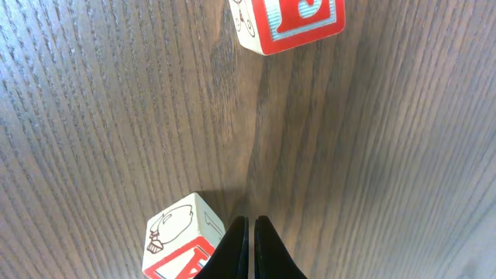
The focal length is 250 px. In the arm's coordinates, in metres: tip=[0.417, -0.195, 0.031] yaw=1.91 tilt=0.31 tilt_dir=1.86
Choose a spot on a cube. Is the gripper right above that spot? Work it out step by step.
Cube: pixel (184, 229)
Spot straight below the gripper: (225, 172)
Gap right in the picture ≈ -0.023 m
Gap up in the picture ≈ -0.012 m
Picture right, in the arm's axes = (cos(yaw), sin(yaw)) = (cos(1.91), sin(1.91)) = (-0.333, 0.943)
Picture up, in the arm's axes = (-sin(yaw), cos(yaw)) = (-0.943, -0.333)
Move = gap right × picture right + gap up × picture up = -0.023 × (-0.333, 0.943) + (-0.012) × (-0.943, -0.333) = (0.019, -0.018) m
Goal = tip + move = (0.417, -0.195) + (0.019, -0.018) = (0.436, -0.213) m
Length of the move = √(0.019² + (-0.018)²) = 0.026 m
Lined up (within 0.02 m)? 0.026 ≥ 0.02, so no
